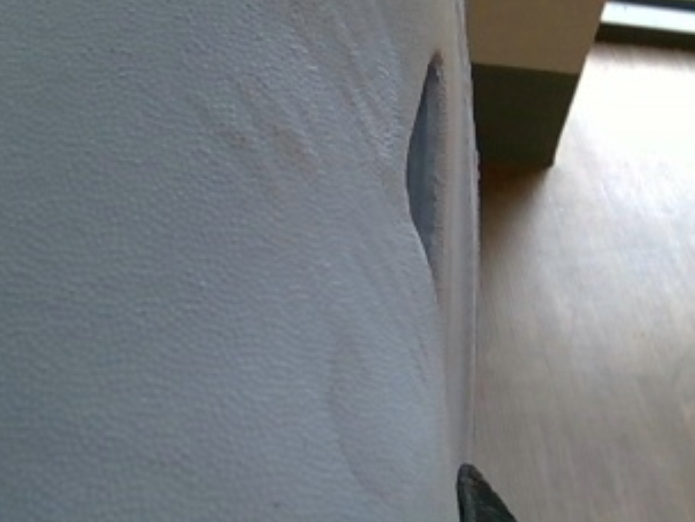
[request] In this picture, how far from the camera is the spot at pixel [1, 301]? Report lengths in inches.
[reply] 2.6
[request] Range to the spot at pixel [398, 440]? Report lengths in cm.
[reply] 7.3
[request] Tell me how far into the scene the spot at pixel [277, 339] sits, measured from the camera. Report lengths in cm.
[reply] 6.9
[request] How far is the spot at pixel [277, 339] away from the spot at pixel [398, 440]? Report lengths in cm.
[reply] 1.3
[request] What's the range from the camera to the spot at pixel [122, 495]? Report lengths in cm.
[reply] 6.2
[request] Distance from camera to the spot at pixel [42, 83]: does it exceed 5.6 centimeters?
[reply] yes
